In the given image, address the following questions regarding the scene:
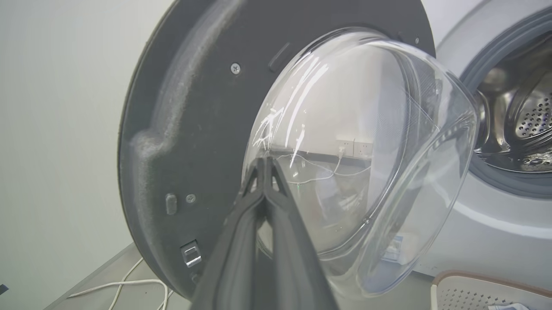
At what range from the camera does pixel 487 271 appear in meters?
0.46

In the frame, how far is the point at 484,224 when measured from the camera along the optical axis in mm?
429

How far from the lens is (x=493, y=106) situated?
374 millimetres

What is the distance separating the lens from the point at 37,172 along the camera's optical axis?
57.3 cm

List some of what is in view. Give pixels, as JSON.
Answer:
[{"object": "washing machine door", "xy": [194, 107]}, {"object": "loose white cable", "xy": [139, 282]}]

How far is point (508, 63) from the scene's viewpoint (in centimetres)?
33.5

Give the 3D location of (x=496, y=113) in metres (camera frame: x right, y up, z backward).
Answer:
(0.418, 0.068, -0.378)

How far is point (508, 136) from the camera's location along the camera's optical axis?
1.268 ft

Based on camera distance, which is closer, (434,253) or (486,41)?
(486,41)

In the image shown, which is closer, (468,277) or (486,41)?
(486,41)

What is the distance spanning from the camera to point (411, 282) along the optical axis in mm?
572

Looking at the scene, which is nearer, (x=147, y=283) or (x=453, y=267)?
(x=453, y=267)

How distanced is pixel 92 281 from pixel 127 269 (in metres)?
0.12

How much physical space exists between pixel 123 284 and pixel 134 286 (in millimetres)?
49

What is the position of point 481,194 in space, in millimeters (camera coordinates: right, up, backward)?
(436, -97, -427)

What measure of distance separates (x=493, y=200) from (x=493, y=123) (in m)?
0.16

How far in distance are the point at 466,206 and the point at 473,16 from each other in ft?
1.24

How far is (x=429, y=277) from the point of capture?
551mm
